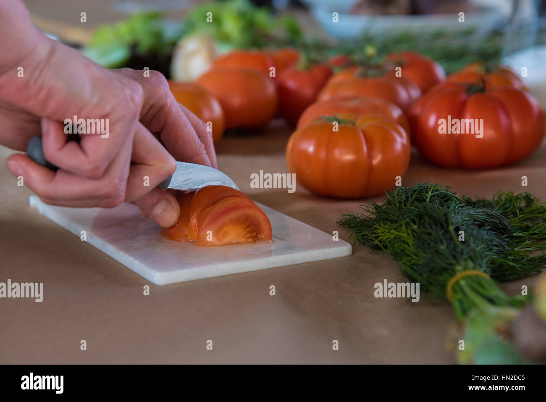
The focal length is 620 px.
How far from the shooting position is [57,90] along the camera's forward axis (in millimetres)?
928

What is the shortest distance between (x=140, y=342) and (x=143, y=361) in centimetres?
6

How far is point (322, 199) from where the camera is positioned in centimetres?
165

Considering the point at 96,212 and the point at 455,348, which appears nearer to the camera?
the point at 455,348

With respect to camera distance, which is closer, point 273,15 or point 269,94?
point 269,94

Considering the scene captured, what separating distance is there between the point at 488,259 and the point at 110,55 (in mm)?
2403

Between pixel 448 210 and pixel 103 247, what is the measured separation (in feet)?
2.27

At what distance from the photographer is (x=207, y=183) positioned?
1.35 metres

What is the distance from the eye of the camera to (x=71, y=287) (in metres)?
1.11

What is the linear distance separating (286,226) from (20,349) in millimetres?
636

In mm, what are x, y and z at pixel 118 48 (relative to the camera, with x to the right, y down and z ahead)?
(-762, -750, 3051)

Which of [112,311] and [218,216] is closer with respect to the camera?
[112,311]

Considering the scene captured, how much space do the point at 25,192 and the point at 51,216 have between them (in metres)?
0.26

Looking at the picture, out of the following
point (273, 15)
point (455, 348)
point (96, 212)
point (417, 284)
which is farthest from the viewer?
point (273, 15)

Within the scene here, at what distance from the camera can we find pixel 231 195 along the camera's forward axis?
1.27 metres

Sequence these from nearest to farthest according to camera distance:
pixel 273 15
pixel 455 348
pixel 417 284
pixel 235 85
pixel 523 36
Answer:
pixel 455 348, pixel 417 284, pixel 235 85, pixel 523 36, pixel 273 15

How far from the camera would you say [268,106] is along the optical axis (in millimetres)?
2301

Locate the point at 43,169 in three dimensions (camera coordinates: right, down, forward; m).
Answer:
(-0.37, -0.05, 1.01)

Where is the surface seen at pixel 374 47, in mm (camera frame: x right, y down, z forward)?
(409, -617, 2488)

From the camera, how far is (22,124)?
3.60ft

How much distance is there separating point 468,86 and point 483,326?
1318 millimetres

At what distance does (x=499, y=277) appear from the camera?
1.09 meters
